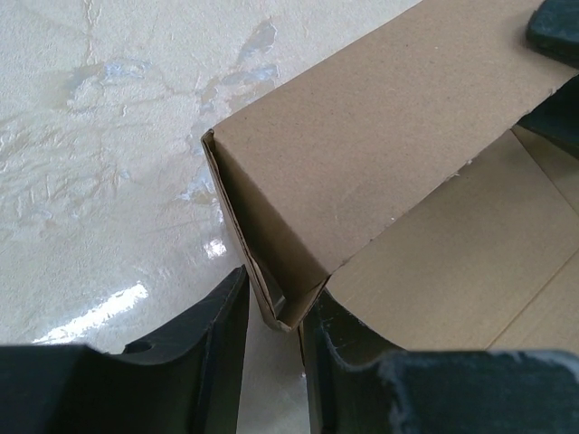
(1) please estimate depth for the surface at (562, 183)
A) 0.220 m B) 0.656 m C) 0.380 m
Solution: A
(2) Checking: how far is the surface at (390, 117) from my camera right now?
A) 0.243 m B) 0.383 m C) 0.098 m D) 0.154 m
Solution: C
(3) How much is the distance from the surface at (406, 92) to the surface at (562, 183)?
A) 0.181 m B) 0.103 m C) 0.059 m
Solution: A
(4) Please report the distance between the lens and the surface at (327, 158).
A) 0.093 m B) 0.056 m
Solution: A
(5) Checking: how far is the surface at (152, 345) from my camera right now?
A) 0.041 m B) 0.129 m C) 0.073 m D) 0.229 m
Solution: C
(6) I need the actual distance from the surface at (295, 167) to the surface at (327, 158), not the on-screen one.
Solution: 0.009 m
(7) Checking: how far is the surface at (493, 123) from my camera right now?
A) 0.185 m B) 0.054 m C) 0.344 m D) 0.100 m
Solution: D
